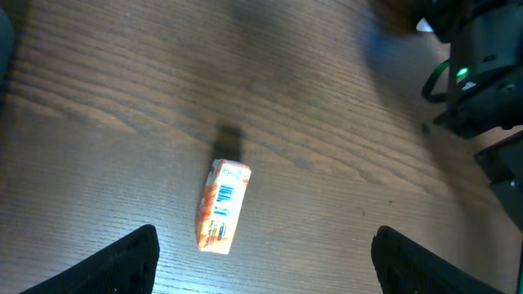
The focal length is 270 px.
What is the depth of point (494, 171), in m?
0.150
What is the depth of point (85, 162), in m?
0.237
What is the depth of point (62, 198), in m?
0.232
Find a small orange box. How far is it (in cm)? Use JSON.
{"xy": [230, 175], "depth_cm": 21.7}
